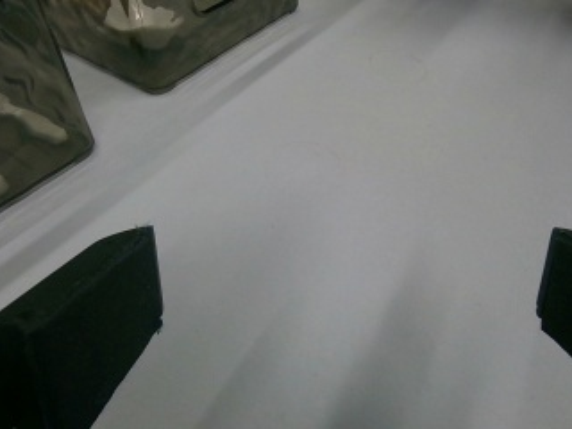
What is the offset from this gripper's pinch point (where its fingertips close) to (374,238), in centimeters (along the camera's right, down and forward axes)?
(2.1, 0.3, 5.6)

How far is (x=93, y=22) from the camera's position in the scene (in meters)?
0.204

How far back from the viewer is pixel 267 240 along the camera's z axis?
16.5 centimetres

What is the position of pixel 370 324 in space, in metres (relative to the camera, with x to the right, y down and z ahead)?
(0.032, 0.041, 0.144)

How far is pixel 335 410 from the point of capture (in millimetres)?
125

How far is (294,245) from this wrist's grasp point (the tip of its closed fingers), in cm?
5.4

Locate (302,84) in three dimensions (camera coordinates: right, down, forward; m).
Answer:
(0.011, -0.079, 0.238)

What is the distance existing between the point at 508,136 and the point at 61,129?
0.232 metres

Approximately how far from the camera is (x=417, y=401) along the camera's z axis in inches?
5.03

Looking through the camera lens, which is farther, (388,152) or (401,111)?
(401,111)

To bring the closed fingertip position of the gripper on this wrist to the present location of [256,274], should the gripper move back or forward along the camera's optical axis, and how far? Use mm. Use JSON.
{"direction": "forward", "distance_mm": 42}

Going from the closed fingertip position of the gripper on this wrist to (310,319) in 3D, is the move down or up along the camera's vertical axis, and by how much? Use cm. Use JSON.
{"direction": "down", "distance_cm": 3.1}

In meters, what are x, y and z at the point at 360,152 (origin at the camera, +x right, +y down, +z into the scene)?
(0.039, -0.032, 0.202)

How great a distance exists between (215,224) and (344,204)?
0.059 metres

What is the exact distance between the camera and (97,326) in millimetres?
66

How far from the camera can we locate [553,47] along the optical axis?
296 mm

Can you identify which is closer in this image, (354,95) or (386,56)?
(354,95)

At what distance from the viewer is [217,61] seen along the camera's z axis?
24.5cm

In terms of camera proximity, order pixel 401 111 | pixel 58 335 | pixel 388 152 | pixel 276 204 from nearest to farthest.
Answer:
pixel 58 335 < pixel 276 204 < pixel 388 152 < pixel 401 111

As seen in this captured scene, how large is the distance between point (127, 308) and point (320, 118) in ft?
0.554

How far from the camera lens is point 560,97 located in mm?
251

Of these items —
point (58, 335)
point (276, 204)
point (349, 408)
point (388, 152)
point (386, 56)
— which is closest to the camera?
point (58, 335)

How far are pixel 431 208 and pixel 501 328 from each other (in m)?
0.061

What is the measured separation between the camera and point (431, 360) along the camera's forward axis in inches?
5.37

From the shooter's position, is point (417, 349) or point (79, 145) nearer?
point (417, 349)

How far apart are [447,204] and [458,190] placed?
13mm

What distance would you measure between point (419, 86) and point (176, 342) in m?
0.209
